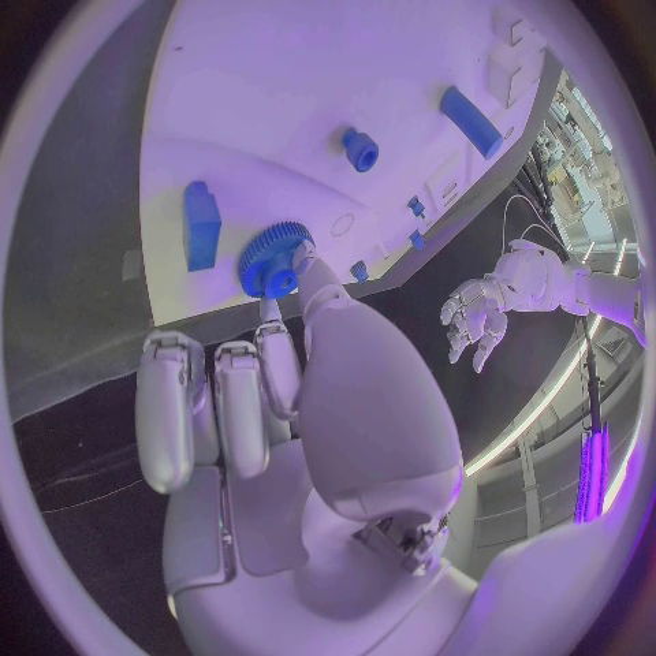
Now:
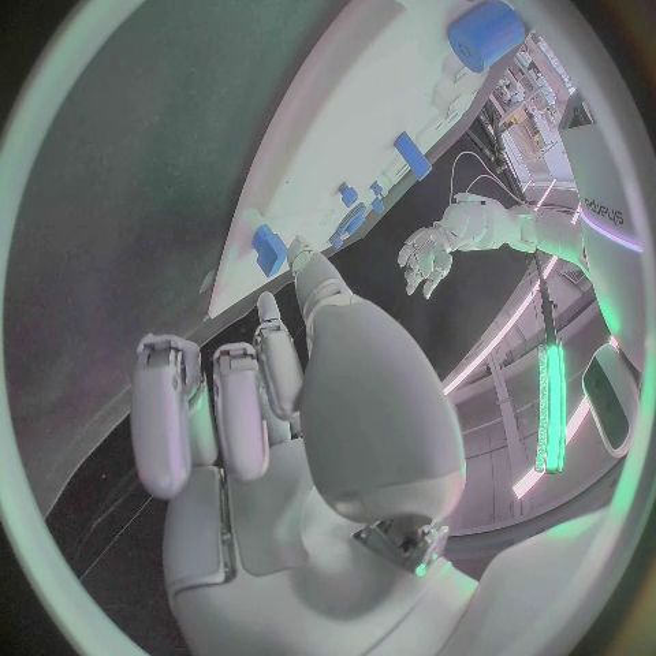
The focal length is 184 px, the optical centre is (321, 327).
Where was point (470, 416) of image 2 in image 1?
[492, 501]
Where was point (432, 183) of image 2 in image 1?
[478, 237]
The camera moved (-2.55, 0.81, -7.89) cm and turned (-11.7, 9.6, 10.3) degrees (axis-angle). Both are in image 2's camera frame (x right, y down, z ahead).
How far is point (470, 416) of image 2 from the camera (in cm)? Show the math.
In image 1: (492, 501)
Lens distortion: too large to triangulate
Depth by eye: about 221.6 cm
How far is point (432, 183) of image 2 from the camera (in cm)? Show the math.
In image 1: (478, 237)
Lens distortion: too large to triangulate
Depth by eye: about 65.3 cm
